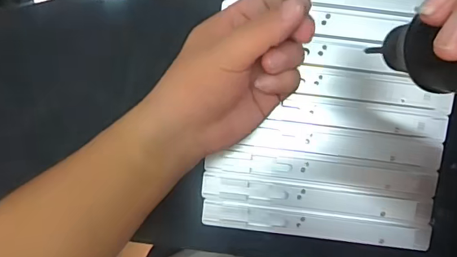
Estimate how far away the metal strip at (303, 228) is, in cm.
40.1
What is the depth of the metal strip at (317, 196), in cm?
39.8
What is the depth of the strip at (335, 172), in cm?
39.4
